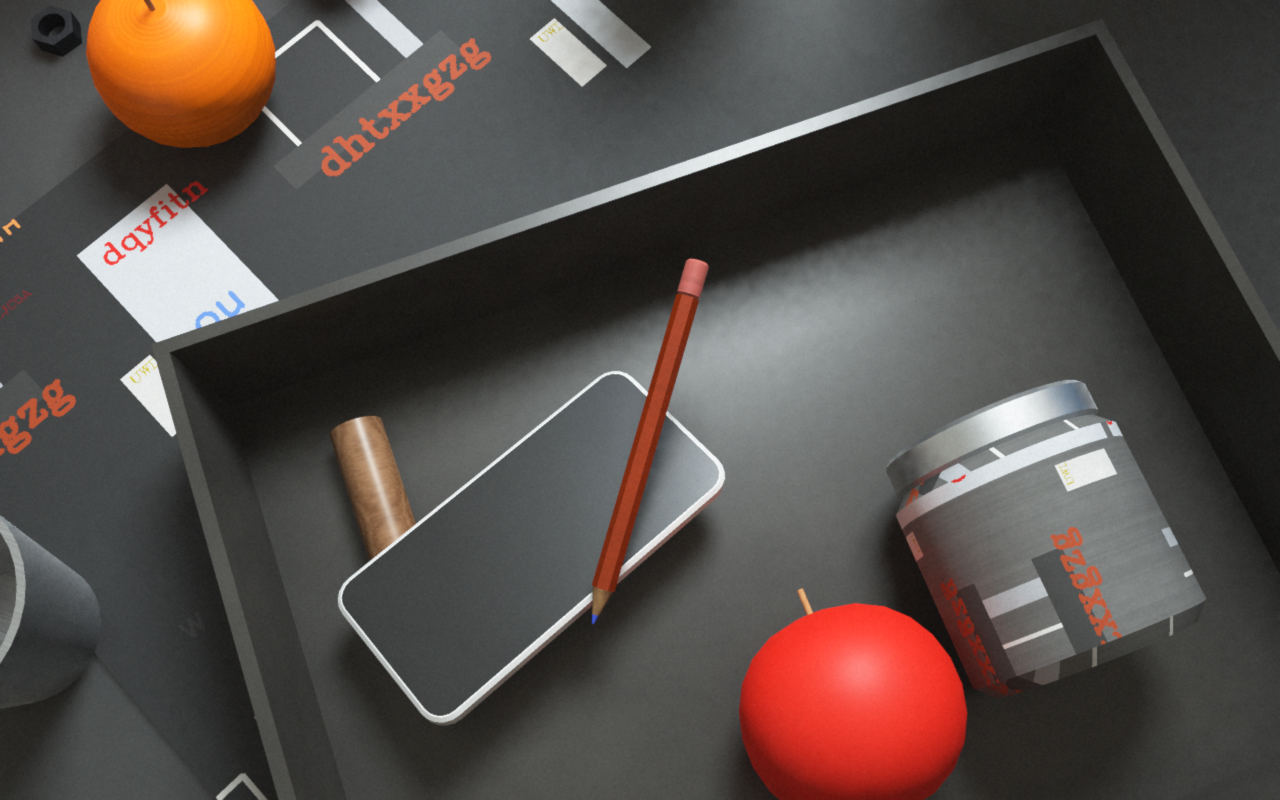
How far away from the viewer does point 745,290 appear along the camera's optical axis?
0.54 metres

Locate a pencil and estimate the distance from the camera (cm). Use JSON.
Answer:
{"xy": [648, 434], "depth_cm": 45.7}

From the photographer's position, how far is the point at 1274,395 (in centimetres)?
46.3

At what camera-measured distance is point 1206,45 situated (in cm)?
58.1

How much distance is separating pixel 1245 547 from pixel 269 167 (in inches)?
18.14

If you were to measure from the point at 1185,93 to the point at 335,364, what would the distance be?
41.5 cm

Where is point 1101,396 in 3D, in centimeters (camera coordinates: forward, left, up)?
(52.4, -20.1, 0.2)

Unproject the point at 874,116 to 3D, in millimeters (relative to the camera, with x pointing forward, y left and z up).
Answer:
(489, -95, 115)

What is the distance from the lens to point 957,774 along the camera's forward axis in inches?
18.84

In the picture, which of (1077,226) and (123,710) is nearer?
(123,710)

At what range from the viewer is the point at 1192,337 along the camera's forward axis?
0.50m

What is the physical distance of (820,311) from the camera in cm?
53.5

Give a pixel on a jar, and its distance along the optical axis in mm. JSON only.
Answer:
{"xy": [1040, 540], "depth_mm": 418}

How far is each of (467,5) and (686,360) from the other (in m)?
0.21

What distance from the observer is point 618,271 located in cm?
54.0

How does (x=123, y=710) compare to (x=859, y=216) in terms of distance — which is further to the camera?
(x=859, y=216)

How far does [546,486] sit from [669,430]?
0.06 metres

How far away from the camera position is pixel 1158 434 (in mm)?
519

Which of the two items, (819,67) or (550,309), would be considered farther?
(819,67)
